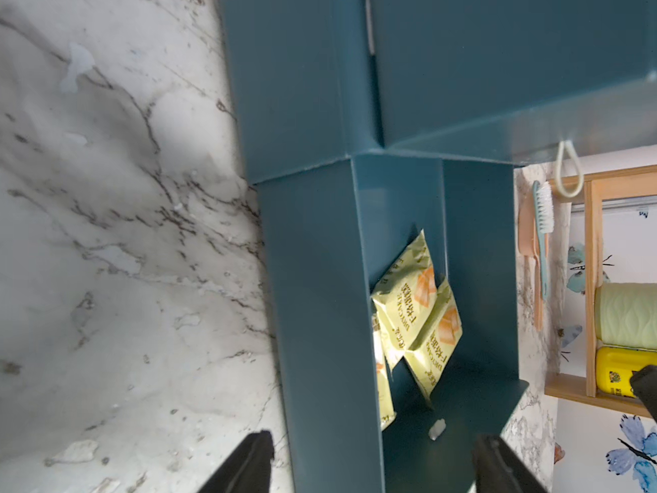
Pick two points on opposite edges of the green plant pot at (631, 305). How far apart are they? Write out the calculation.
True size ≈ 9.7 cm
Opposite edges: (631, 347), (632, 283)
Size in the image = √((632 − 631)² + (347 − 283)²) = 64 px
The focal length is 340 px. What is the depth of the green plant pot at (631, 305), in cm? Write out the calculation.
Depth = focal length × true size / size in the image = 340 × 9.7 / 64 = 51.5 cm
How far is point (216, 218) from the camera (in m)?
0.143
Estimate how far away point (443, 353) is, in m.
0.251
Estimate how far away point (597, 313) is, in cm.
57.7
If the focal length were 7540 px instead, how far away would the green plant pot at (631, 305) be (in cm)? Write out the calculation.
Depth = focal length × true size / size in the image = 7540 × 9.7 / 64 = 1142.8 cm
